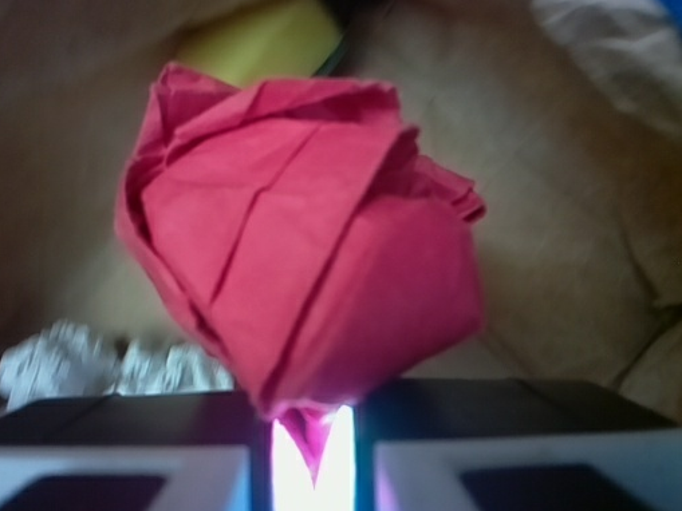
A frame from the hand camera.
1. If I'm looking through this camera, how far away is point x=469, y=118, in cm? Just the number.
15.6
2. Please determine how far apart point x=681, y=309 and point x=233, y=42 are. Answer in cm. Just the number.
15.5
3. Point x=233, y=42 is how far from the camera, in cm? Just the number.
12.4
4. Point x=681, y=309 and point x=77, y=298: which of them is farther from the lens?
point x=77, y=298
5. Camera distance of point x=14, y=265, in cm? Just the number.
14.7
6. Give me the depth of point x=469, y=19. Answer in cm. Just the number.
15.2
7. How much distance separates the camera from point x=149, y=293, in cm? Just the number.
15.9
